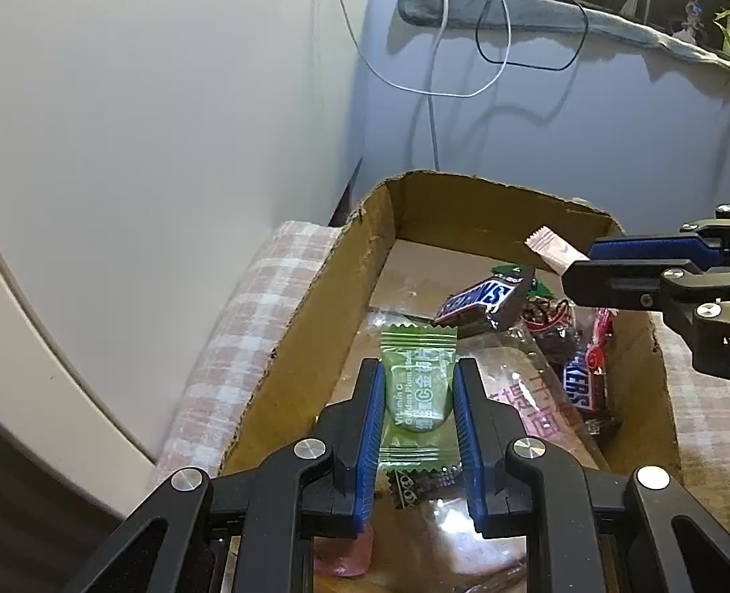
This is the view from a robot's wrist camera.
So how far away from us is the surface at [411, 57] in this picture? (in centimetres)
57.0cm
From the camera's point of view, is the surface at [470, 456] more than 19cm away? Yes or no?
no
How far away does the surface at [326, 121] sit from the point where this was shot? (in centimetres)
45.1cm
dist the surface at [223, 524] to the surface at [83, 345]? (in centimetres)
12.3cm
